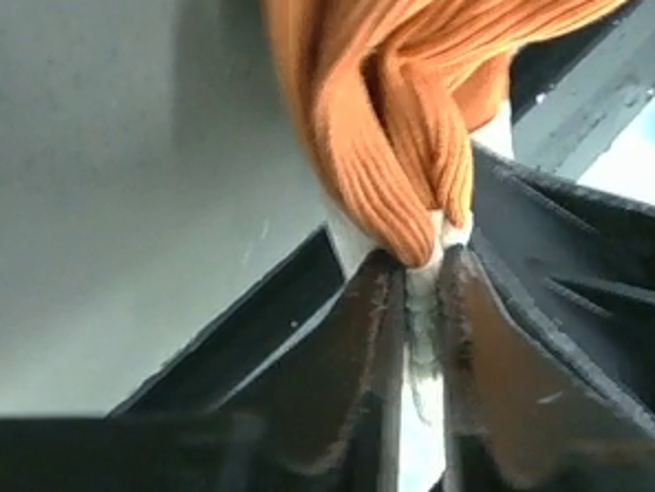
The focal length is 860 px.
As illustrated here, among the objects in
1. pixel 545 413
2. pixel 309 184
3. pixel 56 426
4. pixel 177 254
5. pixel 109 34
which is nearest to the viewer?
pixel 56 426

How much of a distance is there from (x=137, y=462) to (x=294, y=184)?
0.466 feet

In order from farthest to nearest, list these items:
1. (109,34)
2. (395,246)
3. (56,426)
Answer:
(395,246) → (109,34) → (56,426)

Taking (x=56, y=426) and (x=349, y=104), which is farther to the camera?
(x=349, y=104)

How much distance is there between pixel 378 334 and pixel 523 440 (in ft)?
0.127

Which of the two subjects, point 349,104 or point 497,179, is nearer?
point 349,104

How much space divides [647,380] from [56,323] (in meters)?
0.115

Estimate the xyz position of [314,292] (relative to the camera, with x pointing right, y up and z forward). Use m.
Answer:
(-0.003, -0.012, 0.235)

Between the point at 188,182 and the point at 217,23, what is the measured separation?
3.2 centimetres

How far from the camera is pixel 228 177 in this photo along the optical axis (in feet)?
0.505

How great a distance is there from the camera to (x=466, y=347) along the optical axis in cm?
10.1

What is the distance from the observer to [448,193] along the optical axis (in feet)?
0.445

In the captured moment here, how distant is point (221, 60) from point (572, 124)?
22.2 centimetres

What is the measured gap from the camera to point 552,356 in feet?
0.333

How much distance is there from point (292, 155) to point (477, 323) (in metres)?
0.070

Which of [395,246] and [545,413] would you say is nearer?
[545,413]

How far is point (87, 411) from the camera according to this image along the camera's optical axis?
0.568ft

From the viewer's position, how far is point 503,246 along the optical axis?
0.167 meters

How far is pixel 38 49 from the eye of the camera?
99 millimetres

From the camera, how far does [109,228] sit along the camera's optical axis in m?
0.136

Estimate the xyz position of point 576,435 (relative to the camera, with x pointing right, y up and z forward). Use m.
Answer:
(0.021, -0.016, 0.073)

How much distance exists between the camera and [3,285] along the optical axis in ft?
0.412

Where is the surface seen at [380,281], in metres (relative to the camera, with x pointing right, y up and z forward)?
(0.008, -0.005, 0.129)
